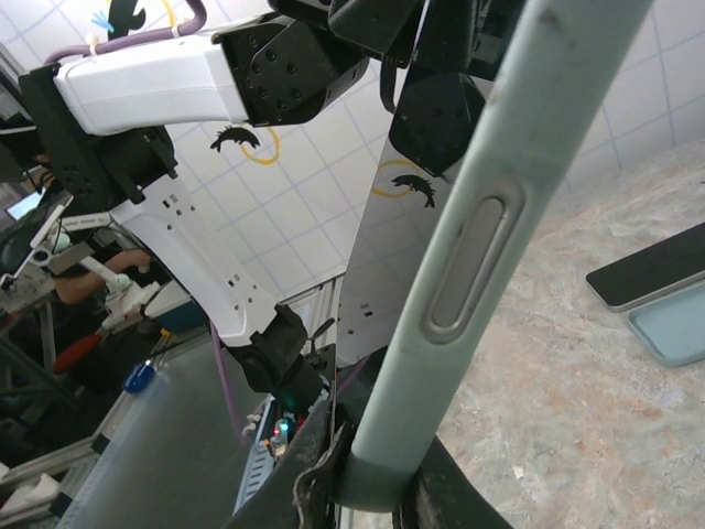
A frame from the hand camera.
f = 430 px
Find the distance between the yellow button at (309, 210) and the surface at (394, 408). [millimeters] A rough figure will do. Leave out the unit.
Can't see any yellow button

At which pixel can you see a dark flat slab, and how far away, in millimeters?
(650, 270), 457 millimeters

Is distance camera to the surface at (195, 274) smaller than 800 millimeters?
Yes

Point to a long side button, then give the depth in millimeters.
(468, 265), 52 millimeters

